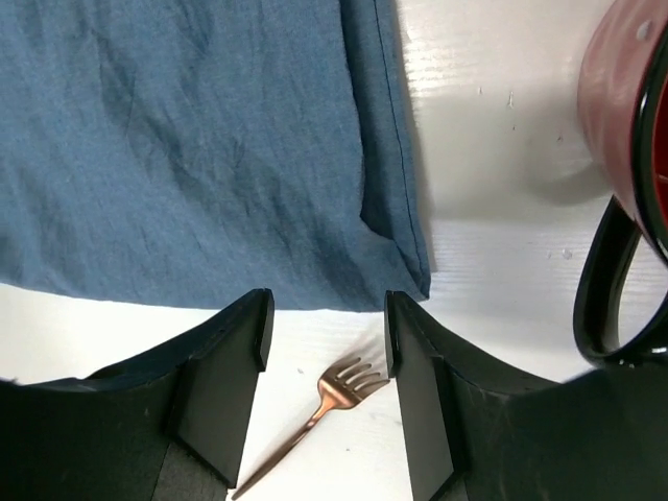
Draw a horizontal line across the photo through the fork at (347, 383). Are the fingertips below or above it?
Above.
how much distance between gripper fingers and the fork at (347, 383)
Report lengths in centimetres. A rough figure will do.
~10 centimetres.
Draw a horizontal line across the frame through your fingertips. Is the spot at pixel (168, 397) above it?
No.
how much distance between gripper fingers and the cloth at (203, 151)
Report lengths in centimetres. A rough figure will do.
~10 centimetres.
